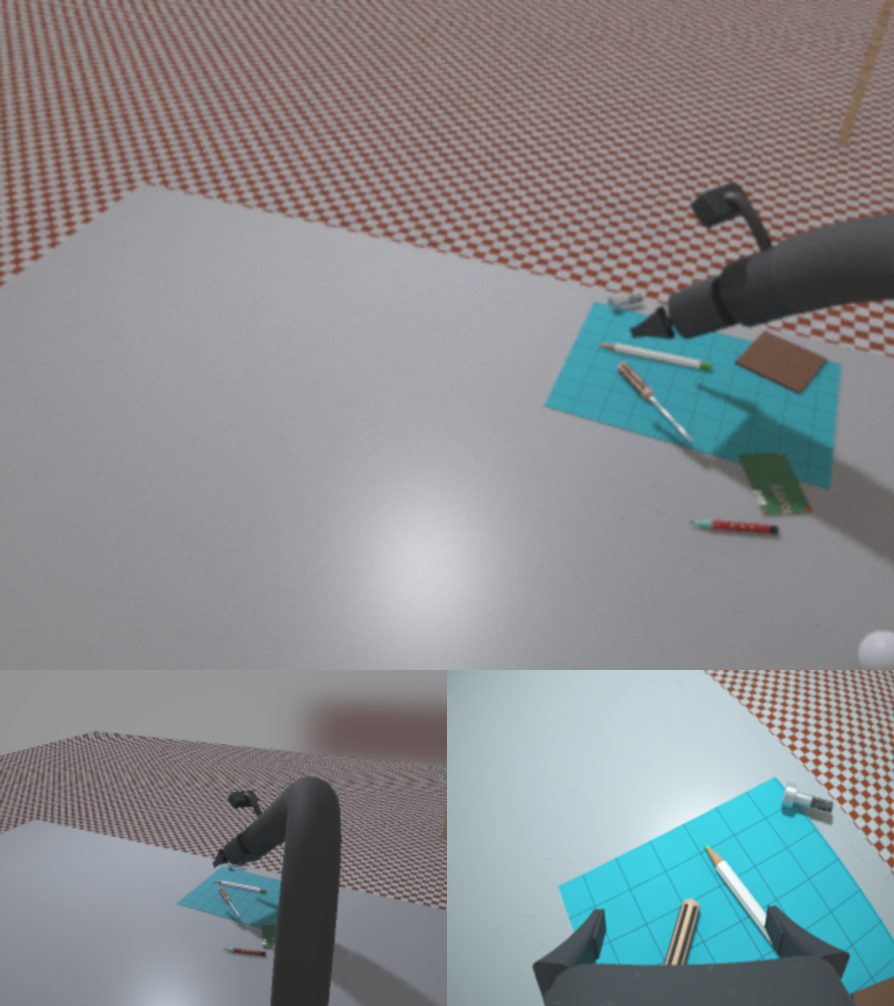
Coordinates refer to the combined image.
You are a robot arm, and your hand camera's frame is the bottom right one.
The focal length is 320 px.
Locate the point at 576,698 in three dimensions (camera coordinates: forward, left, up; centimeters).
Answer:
(39.1, 12.8, 18.7)

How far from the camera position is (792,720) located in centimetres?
125.7

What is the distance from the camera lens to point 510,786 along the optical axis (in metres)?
0.337

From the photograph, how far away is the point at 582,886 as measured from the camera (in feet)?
0.886

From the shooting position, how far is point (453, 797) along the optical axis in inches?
13.66

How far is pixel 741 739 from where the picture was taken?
320 millimetres

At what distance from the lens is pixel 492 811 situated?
1.067ft

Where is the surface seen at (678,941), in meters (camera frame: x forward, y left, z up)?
(0.226, -0.006, -0.076)

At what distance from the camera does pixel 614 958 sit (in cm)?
23.9

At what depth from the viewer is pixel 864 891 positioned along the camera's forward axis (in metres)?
0.234

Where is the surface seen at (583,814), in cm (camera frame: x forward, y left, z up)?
(30.5, 8.5, 2.2)

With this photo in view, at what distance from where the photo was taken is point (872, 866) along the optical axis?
242 mm
